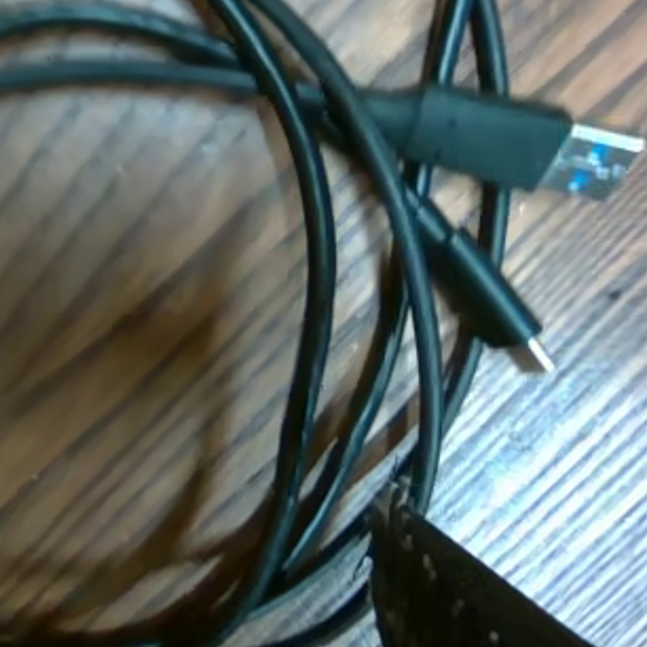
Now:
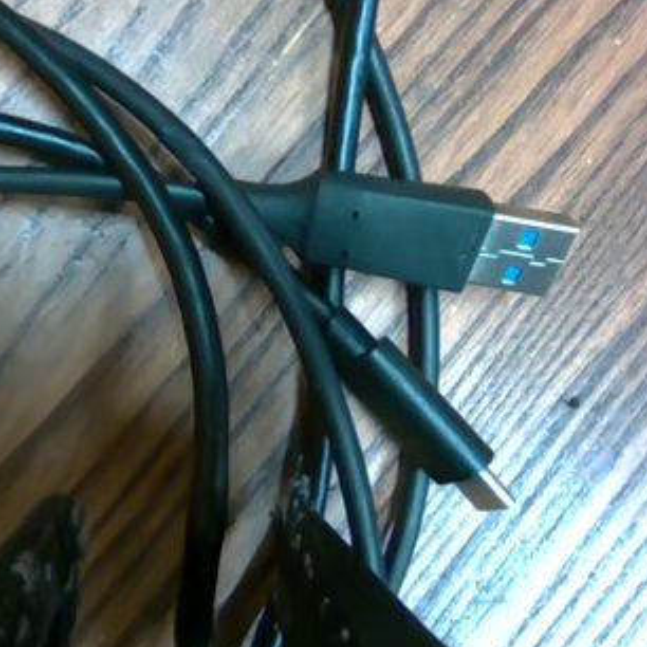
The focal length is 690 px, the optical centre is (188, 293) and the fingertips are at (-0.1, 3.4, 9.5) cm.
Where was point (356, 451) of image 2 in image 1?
[427, 318]
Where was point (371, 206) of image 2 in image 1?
[465, 115]
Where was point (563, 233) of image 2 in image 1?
[628, 151]
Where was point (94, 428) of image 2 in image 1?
[210, 286]
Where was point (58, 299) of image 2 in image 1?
[186, 176]
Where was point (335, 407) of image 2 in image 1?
[415, 280]
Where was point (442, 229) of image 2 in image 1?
[524, 139]
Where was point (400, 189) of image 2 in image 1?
[491, 101]
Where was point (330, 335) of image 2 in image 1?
[418, 223]
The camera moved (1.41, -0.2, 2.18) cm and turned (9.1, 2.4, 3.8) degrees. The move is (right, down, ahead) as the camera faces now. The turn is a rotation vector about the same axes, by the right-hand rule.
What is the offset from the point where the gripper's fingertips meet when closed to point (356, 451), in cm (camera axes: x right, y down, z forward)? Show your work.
Match in image 1: (427, 318)
Lens distortion: small
Without the rotation = (427, 318) rotated by (-9.1, -2.4, -3.8) degrees = (403, 413)
Disparity in x = 403 − 356 = 47 px
Pixels from centre = 403 − 188 = 215 px
Depth = (focal length × move right − pixels from centre × move ahead) / disparity = (690 × 1.41 − 215 × 2.18) / 47 = (972.9 − 468.7) / 47 = 504.2 / 47 = 10.7 cm
Right of the camera = (x − centre x) × depth / focal length = (356 − 188) × 10.7 / 690 = 2.6 cm
Down from the camera = (y − centre y) × depth / focal length = (451 − 293) × 10.7 / 690 = 2.5 cm
From the fingertips = (right, down, depth) − fingertips = (2.6, 2.5, 10.7) − (-0.1, 3.4, 9.5) = (2.7, -0.9, 1.2) cm
If I closed now, would that point be between the fingertips? maybe
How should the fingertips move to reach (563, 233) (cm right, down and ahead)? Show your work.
Match in image 1: (628, 151)
Lens distortion: small, but the point shifts too little to triangulate reliably
Depth by eye ≈ 9.5 cm
Right of the camera = (x − centre x) × depth / focal length = (563 − 188) × 9.5 / 690 = 5.2 cm
Down from the camera = (y − centre y) × depth / focal length = (233 − 293) × 9.5 / 690 = -0.8 cm
From the fingertips = (right, down, depth) − fingertips = (5.2, -0.8, 9.5) − (-0.1, 3.4, 9.5) = (5.3, -4.2, 0.0) cm
If I closed now, would that point be between the fingertips? no
